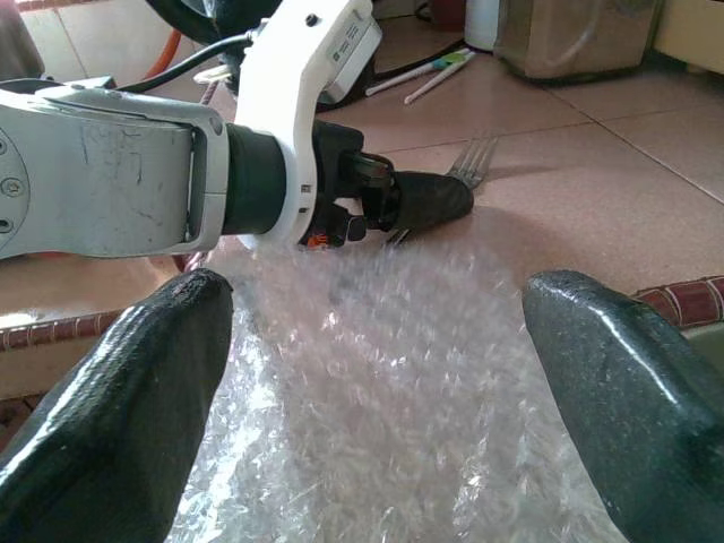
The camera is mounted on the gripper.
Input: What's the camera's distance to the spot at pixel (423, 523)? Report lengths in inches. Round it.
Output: Along the camera's viewing axis, the spot at pixel (423, 523) is 4 inches out.
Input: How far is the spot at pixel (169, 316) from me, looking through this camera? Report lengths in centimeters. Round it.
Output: Relative to the camera, the spot at pixel (169, 316) sits at a depth of 7 centimeters.
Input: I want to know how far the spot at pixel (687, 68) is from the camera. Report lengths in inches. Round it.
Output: The estimated depth of the spot at pixel (687, 68) from the camera is 16 inches.
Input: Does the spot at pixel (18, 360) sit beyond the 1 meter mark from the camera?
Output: no
